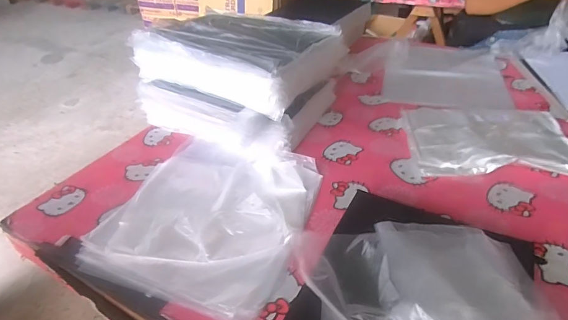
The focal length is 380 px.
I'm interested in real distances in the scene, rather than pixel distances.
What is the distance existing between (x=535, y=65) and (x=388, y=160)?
2.272ft

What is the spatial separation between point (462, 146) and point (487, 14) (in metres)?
0.750

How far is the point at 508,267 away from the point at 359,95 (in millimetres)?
647

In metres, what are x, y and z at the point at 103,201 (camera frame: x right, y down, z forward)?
(-0.355, 0.081, 0.728)

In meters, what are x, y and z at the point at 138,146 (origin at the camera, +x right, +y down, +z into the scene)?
(-0.342, -0.032, 0.876)

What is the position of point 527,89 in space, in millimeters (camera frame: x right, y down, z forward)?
(670, -195, 1062)

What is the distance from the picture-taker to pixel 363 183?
0.753 m

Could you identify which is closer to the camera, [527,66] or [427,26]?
[527,66]

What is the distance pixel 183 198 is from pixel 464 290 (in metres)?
0.481

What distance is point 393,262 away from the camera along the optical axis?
491 mm

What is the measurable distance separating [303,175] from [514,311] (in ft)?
1.337

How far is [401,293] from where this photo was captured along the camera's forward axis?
44.8 centimetres

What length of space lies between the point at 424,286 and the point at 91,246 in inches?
20.36

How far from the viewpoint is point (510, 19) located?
1303mm

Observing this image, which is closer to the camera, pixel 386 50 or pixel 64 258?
pixel 64 258

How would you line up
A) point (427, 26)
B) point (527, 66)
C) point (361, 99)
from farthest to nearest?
1. point (427, 26)
2. point (527, 66)
3. point (361, 99)

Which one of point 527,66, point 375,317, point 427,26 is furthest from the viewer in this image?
point 427,26

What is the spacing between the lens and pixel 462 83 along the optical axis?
1098 millimetres

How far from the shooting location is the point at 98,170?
809mm

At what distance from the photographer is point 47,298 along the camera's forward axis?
1.538 metres

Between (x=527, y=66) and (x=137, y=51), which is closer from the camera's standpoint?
(x=137, y=51)

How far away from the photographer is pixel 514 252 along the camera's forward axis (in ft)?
1.710

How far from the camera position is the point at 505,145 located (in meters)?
0.793
